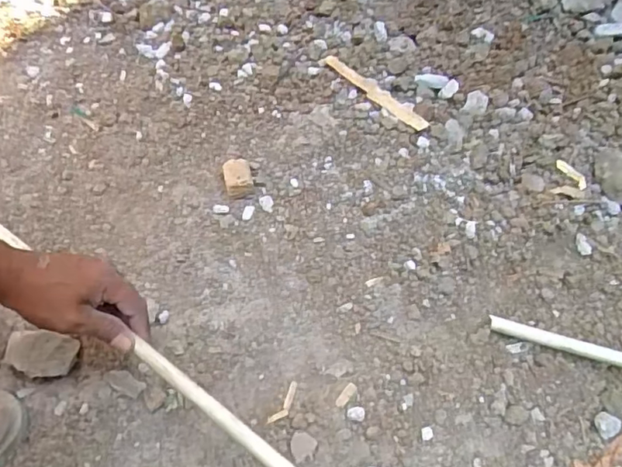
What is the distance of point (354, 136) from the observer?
2.572ft

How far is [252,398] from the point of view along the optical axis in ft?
1.900

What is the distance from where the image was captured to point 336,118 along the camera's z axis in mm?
804

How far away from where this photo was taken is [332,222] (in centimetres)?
70.3

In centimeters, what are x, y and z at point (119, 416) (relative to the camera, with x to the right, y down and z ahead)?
(-19.7, 18.8, 56.9)

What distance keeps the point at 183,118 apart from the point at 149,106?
6.6 centimetres

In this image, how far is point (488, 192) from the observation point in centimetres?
73.1

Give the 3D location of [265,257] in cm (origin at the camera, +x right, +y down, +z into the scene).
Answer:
(-5.6, 3.0, 68.2)

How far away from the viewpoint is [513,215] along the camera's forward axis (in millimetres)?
708

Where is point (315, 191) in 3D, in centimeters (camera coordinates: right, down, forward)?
(0.6, -5.6, 74.1)

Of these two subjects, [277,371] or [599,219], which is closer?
[277,371]

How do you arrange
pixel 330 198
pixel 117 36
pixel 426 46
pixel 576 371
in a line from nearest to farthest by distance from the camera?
pixel 576 371
pixel 330 198
pixel 426 46
pixel 117 36

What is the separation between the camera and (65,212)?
2.444 ft

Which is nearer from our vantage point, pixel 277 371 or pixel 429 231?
pixel 277 371

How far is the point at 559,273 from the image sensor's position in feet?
2.173

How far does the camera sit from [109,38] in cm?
96.8

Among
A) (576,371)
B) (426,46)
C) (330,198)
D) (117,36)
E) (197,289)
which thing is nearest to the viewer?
(576,371)

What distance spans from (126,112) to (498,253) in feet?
1.909

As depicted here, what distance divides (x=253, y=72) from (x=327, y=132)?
179mm

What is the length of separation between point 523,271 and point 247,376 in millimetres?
351

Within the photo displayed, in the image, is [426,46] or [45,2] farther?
[45,2]

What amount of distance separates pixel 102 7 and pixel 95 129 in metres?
0.342

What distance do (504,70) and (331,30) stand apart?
28.5 centimetres
